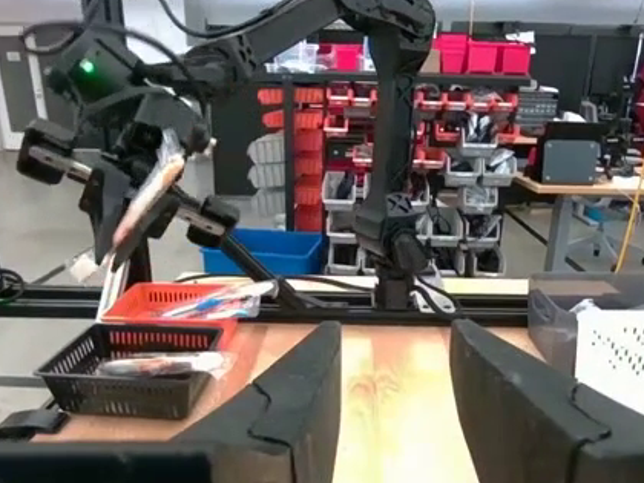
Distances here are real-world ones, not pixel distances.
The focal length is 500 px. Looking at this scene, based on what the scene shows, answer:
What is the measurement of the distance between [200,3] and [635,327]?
5327 mm

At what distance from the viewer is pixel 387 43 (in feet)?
1.963

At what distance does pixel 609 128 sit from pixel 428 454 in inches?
92.40

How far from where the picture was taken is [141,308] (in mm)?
647

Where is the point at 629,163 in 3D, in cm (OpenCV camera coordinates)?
(152.3, -38.8, 236.6)

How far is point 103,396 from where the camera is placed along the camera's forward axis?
1.570ft

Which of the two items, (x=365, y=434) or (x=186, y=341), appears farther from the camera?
(x=186, y=341)

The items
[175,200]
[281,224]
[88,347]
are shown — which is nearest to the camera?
[175,200]

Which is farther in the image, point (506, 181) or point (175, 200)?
point (506, 181)

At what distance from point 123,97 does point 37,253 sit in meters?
3.388

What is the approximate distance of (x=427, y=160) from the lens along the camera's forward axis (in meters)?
2.215

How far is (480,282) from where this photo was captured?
804mm

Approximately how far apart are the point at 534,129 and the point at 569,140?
9.40 inches

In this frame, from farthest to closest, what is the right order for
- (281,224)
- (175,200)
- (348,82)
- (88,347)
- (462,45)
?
(281,224), (348,82), (462,45), (88,347), (175,200)

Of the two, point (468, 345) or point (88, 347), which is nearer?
point (468, 345)

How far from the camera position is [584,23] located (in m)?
4.483

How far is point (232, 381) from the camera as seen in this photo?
555mm

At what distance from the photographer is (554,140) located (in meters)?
2.085

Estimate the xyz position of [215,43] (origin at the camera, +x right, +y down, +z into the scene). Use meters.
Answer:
(-0.104, -0.194, 0.495)

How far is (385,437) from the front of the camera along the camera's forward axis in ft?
1.501

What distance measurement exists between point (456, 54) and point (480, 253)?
2.995 ft

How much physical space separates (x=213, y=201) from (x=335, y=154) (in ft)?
6.700

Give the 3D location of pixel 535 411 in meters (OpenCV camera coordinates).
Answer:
(0.029, 0.023, 0.064)
